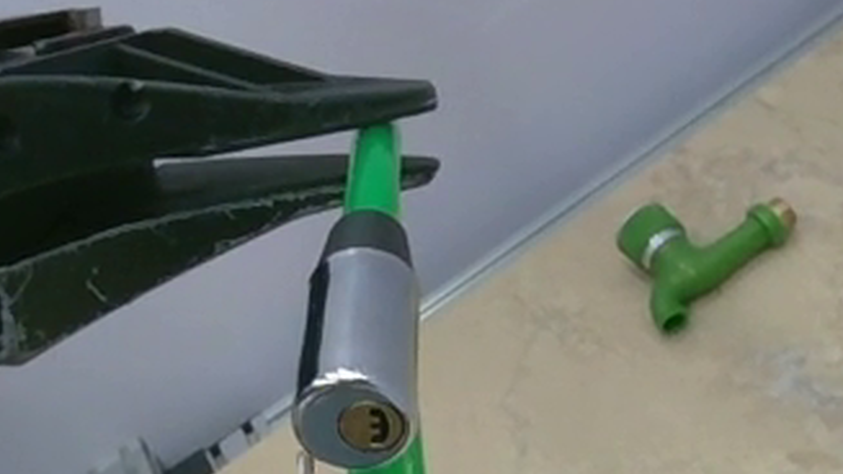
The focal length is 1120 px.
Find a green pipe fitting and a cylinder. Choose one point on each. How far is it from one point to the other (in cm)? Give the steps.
Green pipe fitting: pixel (687, 269), depth ≈ 66.8 cm
Cylinder: pixel (354, 416), depth ≈ 18.9 cm
Offset across the image ≈ 22.7 cm
Depth offset = 66.8 - 18.9 = 47.9 cm
Distance = √(offset across the image² + depth offset²) = √(22.7² + 47.9²) = 53.0 cm
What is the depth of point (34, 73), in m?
0.243
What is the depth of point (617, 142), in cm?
85.2
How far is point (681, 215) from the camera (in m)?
0.734
